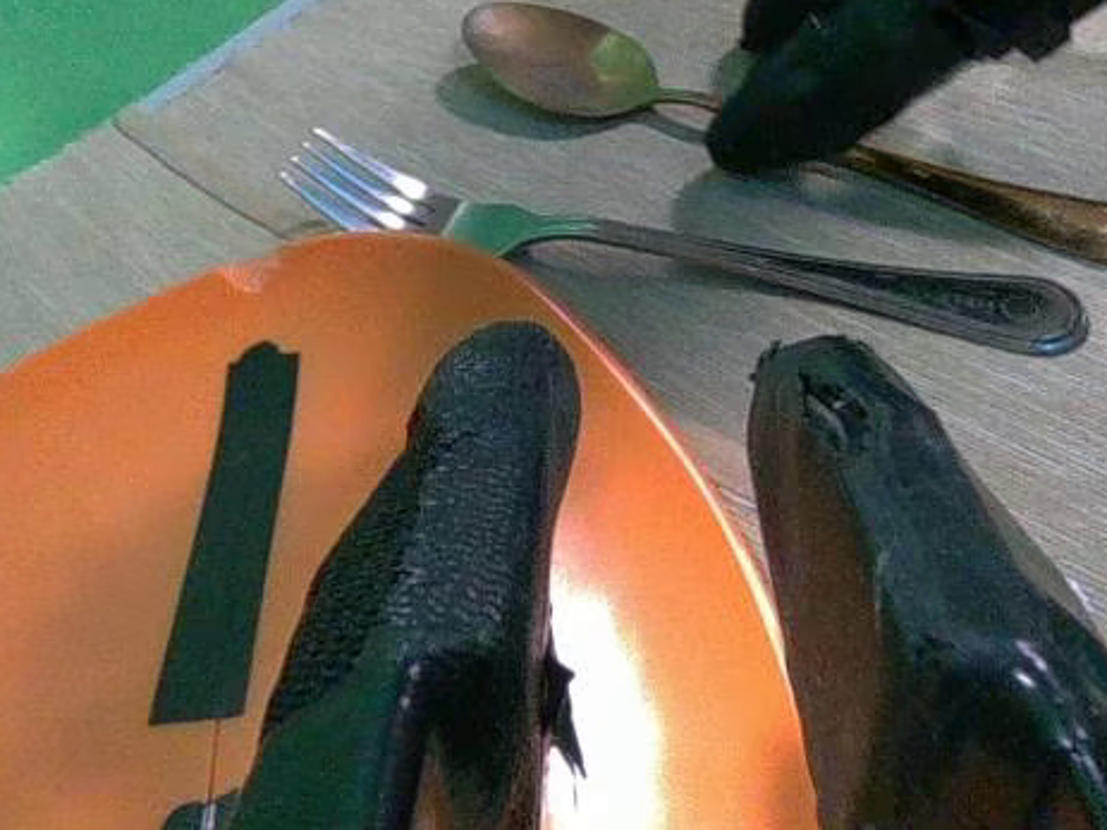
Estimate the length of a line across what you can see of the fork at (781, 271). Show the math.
Actual size ≈ 21.1 cm
Endpoints: (284, 168), (1084, 335)
Apparent size = √((1084 − 284)² + (335 − 168)²) = 817 px
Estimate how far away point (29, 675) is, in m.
0.185
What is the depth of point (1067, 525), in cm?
17.7
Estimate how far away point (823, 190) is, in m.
0.243
